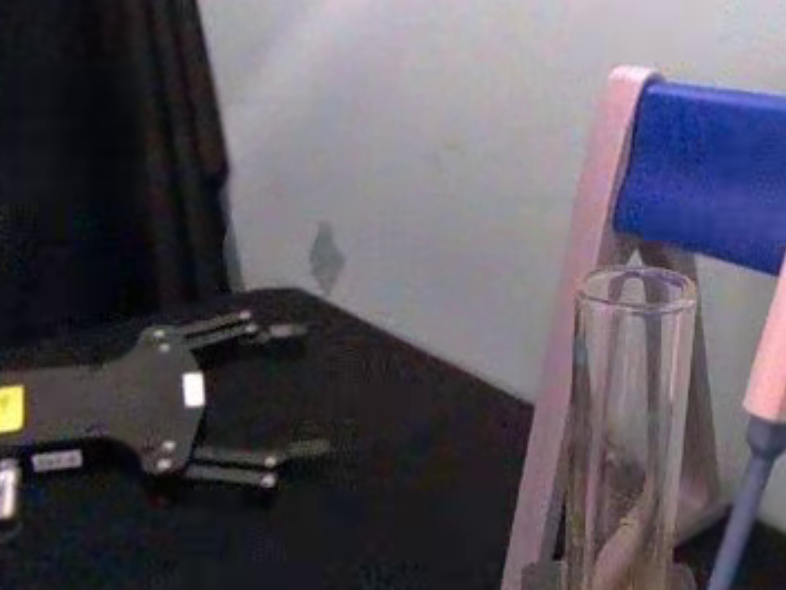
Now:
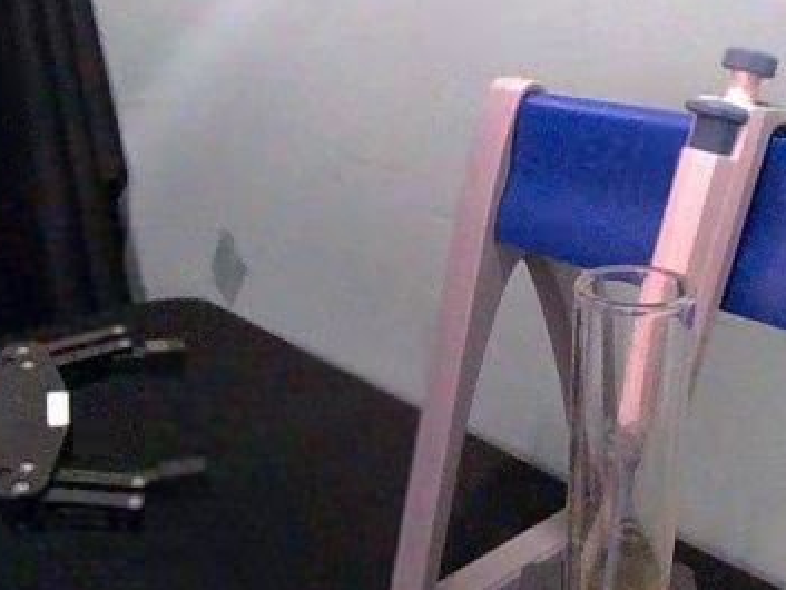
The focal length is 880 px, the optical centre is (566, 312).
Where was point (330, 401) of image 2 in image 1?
[432, 388]
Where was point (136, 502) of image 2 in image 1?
[270, 480]
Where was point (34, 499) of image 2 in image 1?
[176, 476]
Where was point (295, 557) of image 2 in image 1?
[410, 538]
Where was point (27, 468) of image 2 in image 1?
[169, 446]
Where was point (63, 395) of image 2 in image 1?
[197, 376]
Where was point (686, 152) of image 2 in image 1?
out of view
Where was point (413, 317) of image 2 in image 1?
[514, 305]
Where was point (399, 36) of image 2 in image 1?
[504, 29]
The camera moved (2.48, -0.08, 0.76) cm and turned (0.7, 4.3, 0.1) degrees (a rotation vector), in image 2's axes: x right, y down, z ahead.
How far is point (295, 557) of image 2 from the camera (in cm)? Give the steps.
Same point in image 1: (410, 538)
Lens distortion: small
With the camera's turn undone = (410, 538) rotated by (-0.7, -4.3, -0.1) degrees = (341, 554)
Shift in x = 341 − 295 = 46 px
Pixels from centre = 341 − 566 = -225 px
Depth = (focal length × move right − pixels from centre × move ahead) ÷ shift = (880 × 2.48 − (-225) × 0.76) ÷ 46 = (2182.4 − (-171)) ÷ 46 = 2353.4 ÷ 46 = 51.2 cm
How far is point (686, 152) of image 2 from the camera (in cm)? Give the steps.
Same point in image 1: out of view, so can't triangulate
Depth ≈ 28.9 cm
